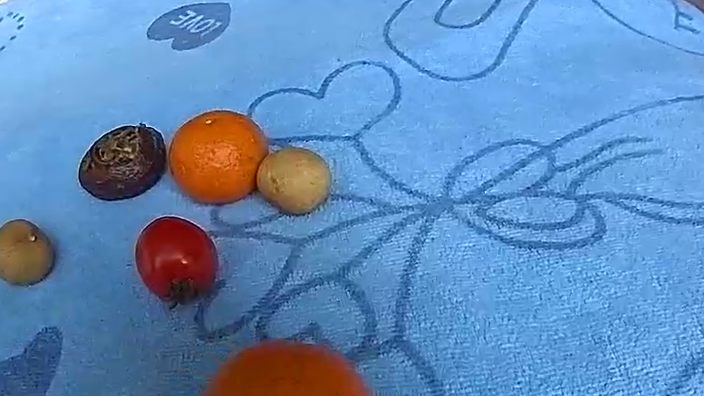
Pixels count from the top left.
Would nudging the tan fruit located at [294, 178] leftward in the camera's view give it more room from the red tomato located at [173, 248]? No.
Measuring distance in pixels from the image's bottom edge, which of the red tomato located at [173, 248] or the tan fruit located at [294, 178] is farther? The tan fruit.
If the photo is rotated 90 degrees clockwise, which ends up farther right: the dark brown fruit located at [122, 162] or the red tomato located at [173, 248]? The dark brown fruit.
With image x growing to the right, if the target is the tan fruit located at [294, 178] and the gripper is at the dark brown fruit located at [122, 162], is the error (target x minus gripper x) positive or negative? Positive.
